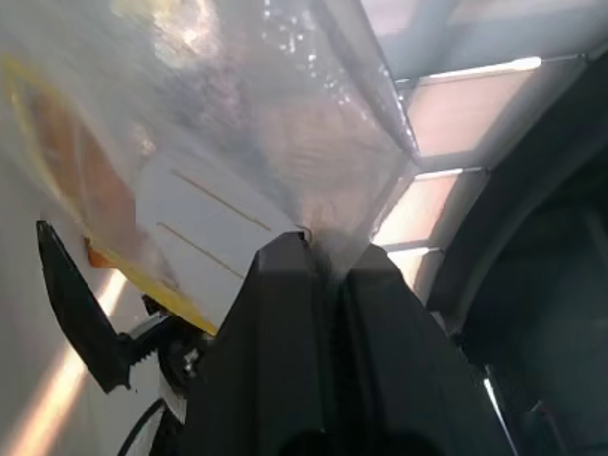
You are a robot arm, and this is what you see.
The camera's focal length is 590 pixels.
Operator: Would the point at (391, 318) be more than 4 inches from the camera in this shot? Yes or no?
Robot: No.
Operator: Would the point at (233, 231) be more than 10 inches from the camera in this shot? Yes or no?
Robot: No.
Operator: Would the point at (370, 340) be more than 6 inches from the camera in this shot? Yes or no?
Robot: No.
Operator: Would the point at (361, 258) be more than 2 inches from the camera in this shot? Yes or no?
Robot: Yes.
